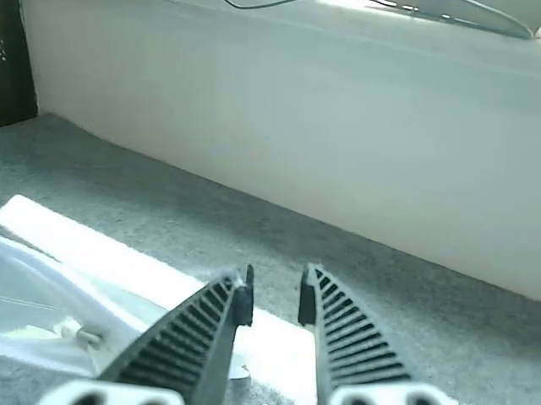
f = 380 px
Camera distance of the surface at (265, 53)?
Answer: 46.1 centimetres.
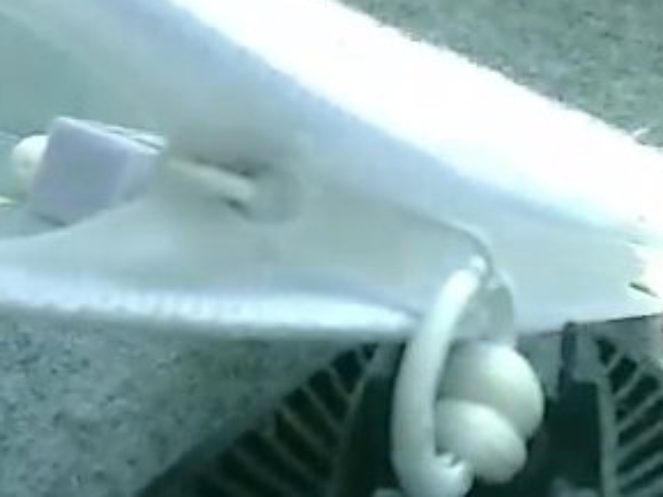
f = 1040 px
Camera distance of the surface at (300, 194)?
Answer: 11.4 centimetres.
